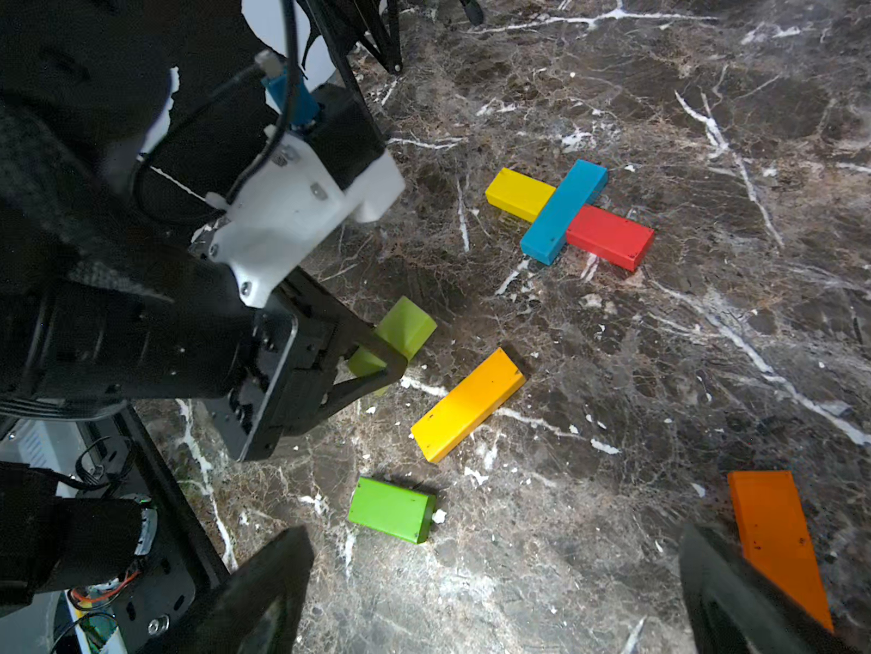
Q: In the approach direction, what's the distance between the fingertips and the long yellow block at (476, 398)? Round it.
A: 16 centimeters forward.
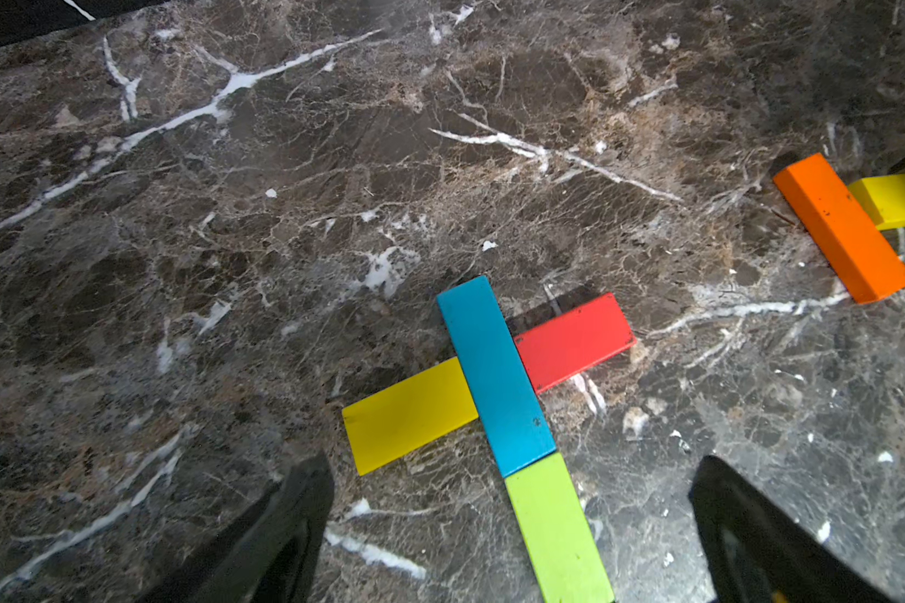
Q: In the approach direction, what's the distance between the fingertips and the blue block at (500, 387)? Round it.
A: 8 centimeters forward.
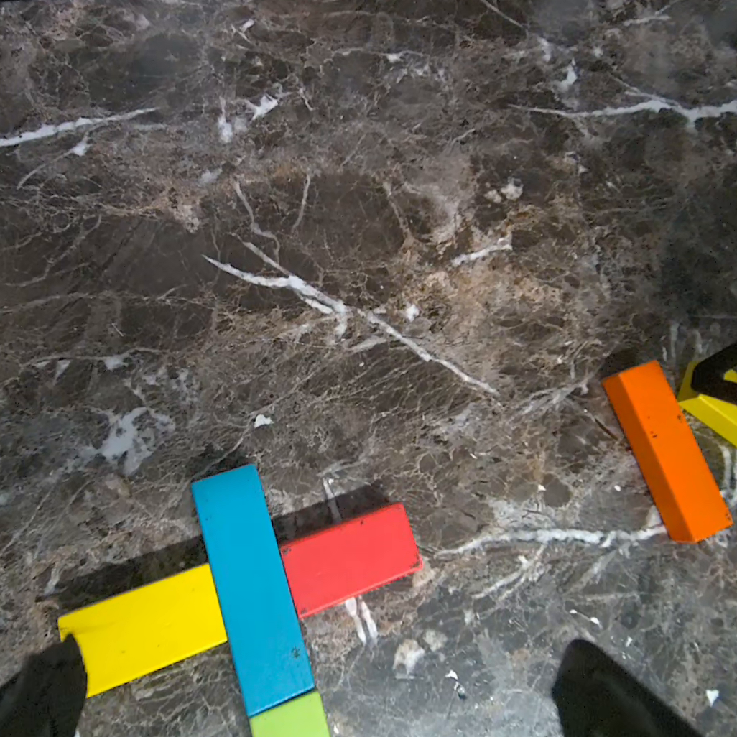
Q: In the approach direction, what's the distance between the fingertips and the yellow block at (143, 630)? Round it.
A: 7 centimeters forward.
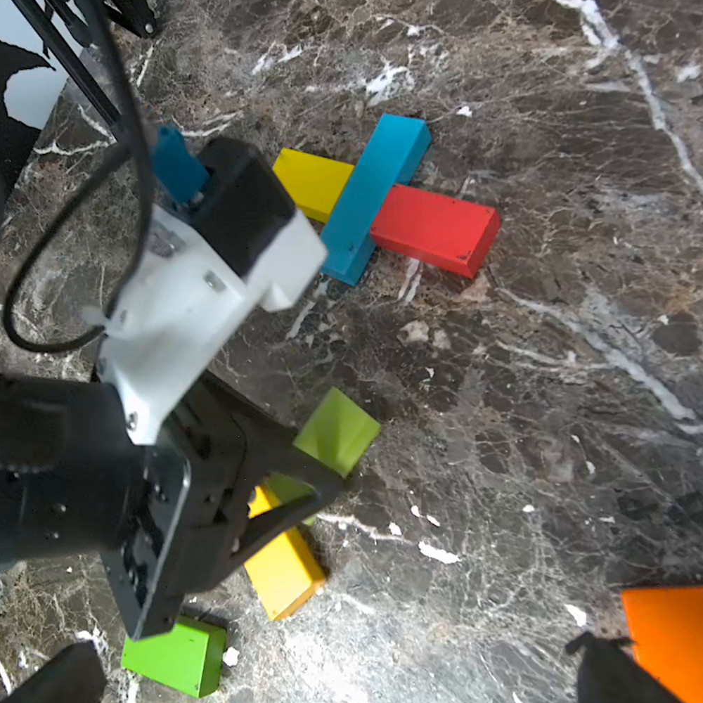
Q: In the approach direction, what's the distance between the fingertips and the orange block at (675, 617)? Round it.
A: 5 centimeters forward.
